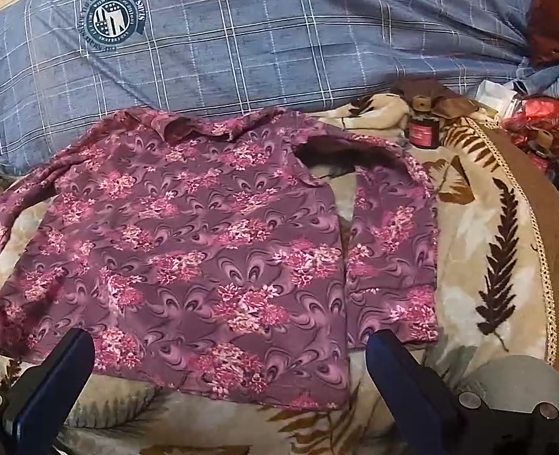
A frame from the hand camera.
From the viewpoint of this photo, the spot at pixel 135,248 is 0.375 meters away.
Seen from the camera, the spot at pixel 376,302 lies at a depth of 0.293 meters.
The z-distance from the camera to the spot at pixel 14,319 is 0.275 meters.
